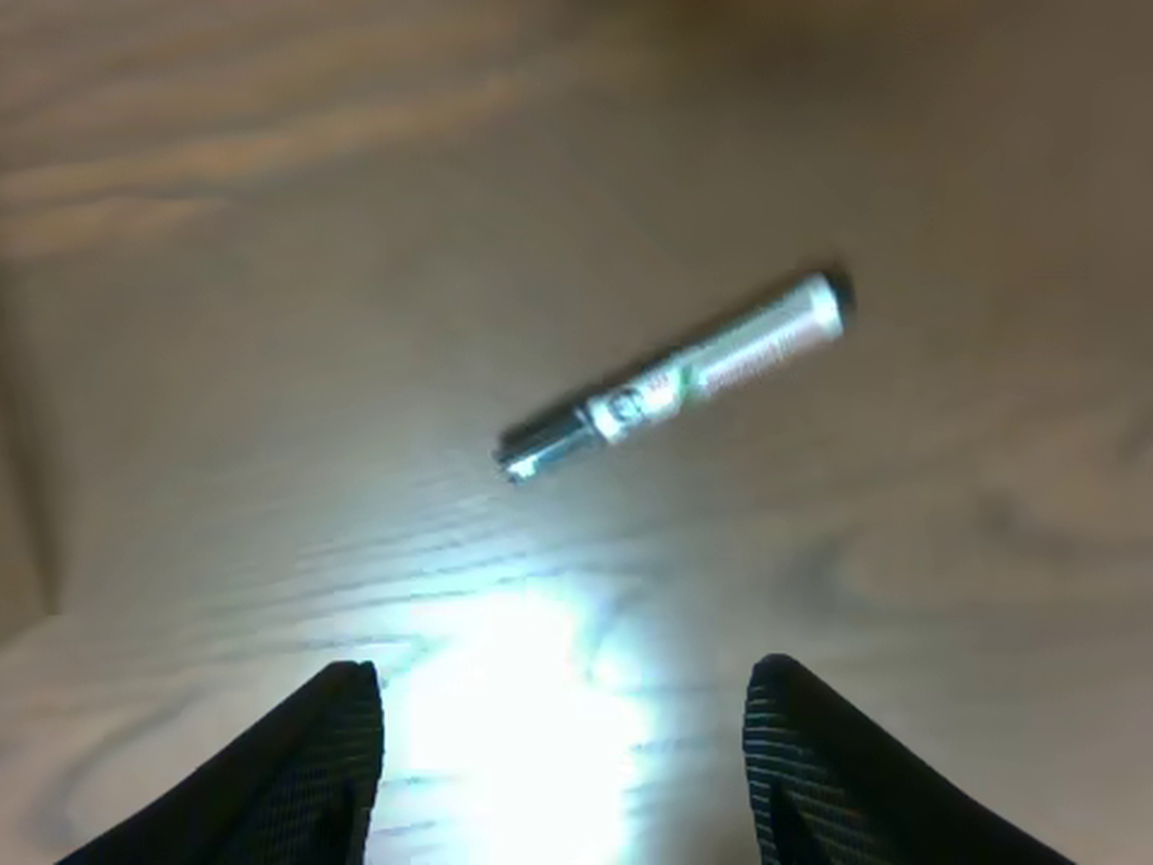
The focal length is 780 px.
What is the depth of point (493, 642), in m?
0.30
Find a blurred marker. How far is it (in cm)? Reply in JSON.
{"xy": [673, 380], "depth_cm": 27.3}
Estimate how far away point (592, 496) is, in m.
0.29
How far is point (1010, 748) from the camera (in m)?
0.30
